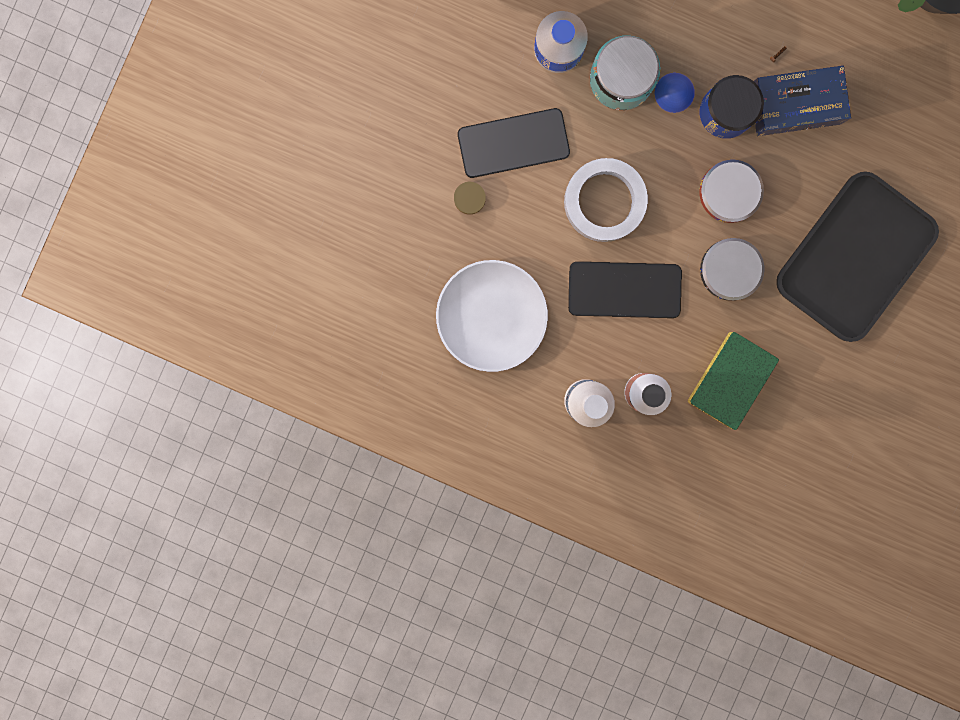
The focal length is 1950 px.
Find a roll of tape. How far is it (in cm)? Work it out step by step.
Position in the image: (632, 185)
Edge pixels: (576, 230), (635, 170)
Apparent span = sqrt((635 - 576)^2 + (230 - 170)^2) = 84 px
Real span: about 11.4 cm
Depth = focal length * real span / apparent span = 1950 * 11.4 / 84 = 264.6 cm
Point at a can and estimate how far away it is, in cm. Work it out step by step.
Position in the image: (731, 106)
Edge pixels: (708, 130), (755, 83)
Apparent span = sqrt((755 - 708)^2 + (130 - 83)^2) = 66 px
Real span: about 9.4 cm
Depth = focal length * real span / apparent span = 1950 * 9.4 / 66 = 277.7 cm
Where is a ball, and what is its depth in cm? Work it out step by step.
Position in the image: (674, 92)
Edge pixels: (655, 93), (694, 93)
Apparent span = 694 - 655 = 39 px
Real span: about 5.3 cm
Depth = focal length * real span / apparent span = 1950 * 5.3 / 39 = 265.0 cm
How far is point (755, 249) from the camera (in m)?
2.661
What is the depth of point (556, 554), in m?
3.466
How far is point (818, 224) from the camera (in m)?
2.679
